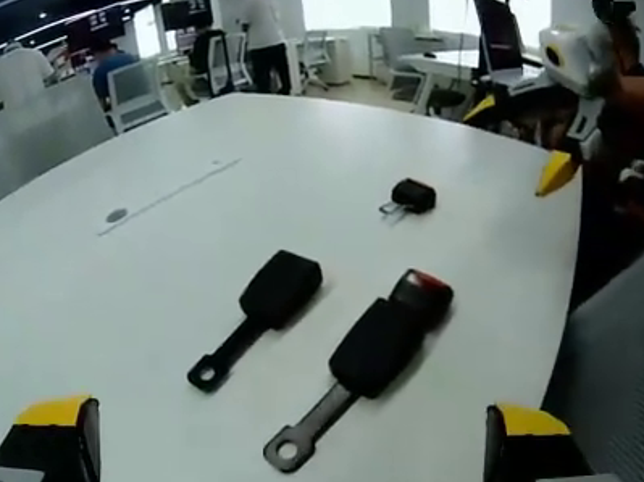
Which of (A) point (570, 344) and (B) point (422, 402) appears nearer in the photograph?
(B) point (422, 402)

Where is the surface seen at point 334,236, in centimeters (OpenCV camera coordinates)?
(1.5, -0.5, 39.8)

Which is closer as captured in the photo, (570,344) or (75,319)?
(570,344)

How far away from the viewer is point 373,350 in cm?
24.0

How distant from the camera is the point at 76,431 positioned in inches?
2.53

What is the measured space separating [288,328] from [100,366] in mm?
183

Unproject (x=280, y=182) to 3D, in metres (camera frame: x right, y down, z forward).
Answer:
(-0.063, -0.088, 0.511)

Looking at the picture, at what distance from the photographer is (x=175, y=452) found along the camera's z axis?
0.199m

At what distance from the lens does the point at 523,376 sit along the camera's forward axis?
23.4 centimetres

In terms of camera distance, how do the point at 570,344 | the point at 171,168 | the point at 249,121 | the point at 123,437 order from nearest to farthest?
the point at 123,437, the point at 570,344, the point at 171,168, the point at 249,121

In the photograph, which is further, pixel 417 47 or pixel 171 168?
pixel 417 47

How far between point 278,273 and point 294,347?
7.0cm

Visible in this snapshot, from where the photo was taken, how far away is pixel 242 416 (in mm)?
227

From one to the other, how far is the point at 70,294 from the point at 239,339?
0.240m

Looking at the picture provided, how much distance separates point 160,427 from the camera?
0.214 m

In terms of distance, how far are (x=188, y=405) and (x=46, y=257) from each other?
36.5 cm

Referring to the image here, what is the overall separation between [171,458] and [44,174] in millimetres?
868

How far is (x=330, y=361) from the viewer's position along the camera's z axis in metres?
0.244

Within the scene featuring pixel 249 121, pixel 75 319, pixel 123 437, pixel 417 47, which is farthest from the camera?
pixel 417 47

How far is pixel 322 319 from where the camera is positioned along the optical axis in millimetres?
300

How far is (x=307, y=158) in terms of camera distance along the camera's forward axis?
0.575 meters

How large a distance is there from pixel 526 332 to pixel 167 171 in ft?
2.006

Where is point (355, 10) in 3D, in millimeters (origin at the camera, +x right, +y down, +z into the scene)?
(580, -3395, 4225)
